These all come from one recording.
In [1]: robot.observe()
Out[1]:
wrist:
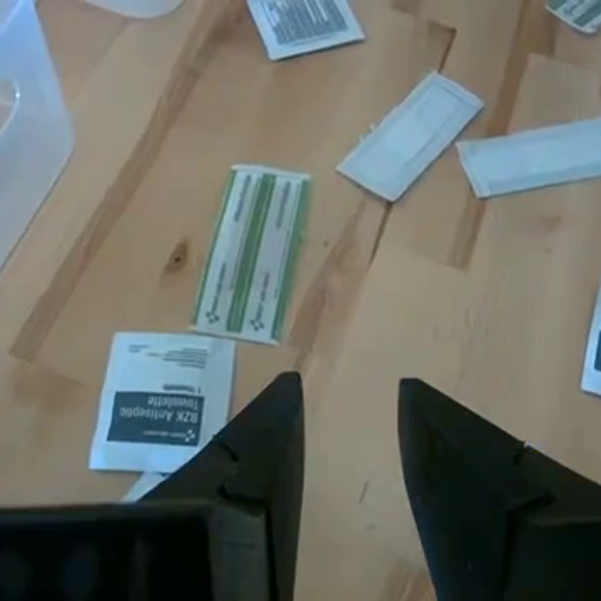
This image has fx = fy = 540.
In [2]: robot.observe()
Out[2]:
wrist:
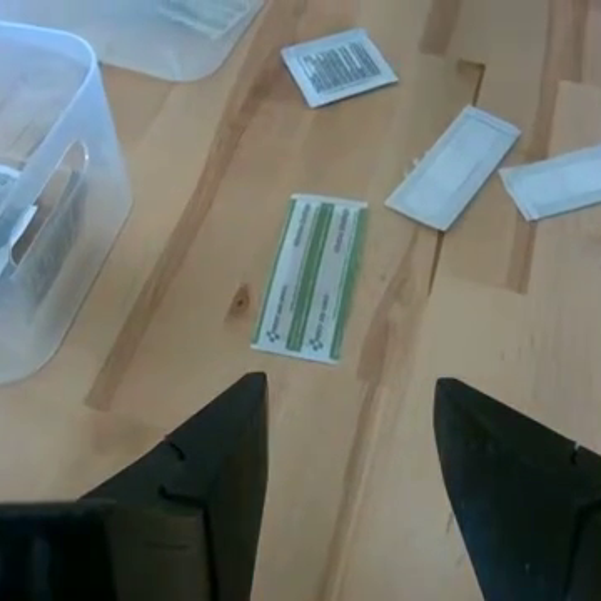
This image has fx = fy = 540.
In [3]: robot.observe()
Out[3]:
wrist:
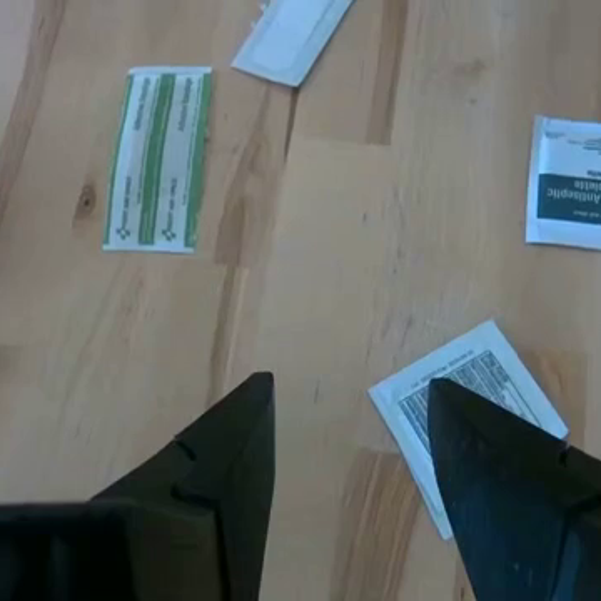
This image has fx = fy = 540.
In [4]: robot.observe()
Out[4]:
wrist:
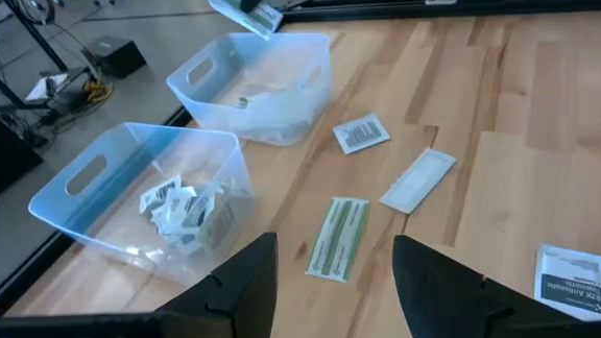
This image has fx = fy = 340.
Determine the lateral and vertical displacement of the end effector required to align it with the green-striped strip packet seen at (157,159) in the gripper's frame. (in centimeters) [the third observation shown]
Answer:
left 7.7cm, up 3.4cm
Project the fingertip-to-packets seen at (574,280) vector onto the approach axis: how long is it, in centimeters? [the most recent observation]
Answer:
roughly 11.2cm
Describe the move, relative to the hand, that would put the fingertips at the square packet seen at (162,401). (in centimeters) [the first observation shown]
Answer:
left 7.0cm, down 5.7cm, forward 9.7cm
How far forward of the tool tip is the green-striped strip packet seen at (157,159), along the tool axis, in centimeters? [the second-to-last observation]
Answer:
roughly 14.9cm
